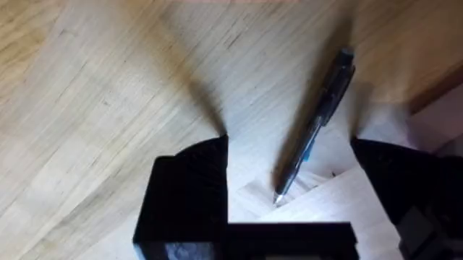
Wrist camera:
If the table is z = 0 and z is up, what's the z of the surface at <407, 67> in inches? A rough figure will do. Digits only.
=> 0
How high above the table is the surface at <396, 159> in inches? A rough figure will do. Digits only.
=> 3
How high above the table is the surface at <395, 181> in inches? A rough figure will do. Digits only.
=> 3
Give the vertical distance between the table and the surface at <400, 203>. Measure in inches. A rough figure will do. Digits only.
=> 4
